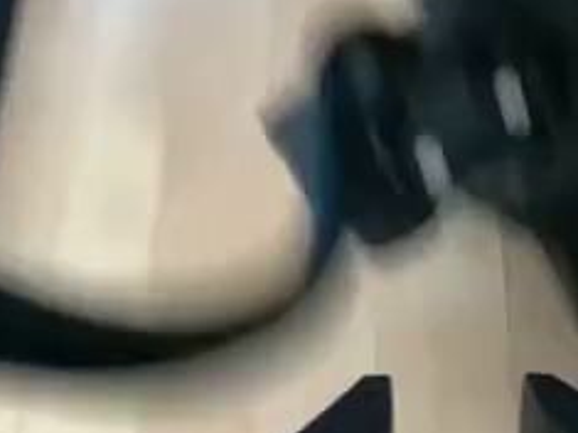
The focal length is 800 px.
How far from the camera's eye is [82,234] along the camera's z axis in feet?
1.201

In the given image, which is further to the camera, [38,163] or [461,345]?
[38,163]

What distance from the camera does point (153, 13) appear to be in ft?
1.394

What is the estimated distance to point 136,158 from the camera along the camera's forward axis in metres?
0.377

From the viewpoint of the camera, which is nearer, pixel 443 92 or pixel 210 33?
pixel 443 92

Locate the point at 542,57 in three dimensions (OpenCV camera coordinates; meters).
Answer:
(0.049, -0.031, 0.151)

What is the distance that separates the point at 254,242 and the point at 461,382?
0.348ft

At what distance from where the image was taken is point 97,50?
1.405 ft

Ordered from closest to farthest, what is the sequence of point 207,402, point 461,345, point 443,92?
1. point 443,92
2. point 461,345
3. point 207,402

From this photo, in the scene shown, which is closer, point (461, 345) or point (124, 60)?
point (461, 345)

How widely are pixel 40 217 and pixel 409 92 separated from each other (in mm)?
267

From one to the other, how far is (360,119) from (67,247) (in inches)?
9.53

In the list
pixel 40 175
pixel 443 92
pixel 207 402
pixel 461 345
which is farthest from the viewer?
pixel 40 175

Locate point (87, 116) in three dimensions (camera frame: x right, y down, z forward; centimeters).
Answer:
(-9.6, -4.8, 40.5)

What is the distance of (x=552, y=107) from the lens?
0.501 feet

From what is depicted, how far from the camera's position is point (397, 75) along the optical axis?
15.5 cm

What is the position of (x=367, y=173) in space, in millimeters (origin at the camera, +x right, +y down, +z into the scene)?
(16, -8, 155)

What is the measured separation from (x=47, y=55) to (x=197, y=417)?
23.4cm

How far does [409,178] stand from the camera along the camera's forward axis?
6.11 inches

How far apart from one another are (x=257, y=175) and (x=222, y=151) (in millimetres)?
24

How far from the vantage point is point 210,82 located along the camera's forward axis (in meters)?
0.382

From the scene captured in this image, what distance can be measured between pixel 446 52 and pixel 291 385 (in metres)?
0.164

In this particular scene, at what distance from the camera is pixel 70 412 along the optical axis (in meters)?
0.320
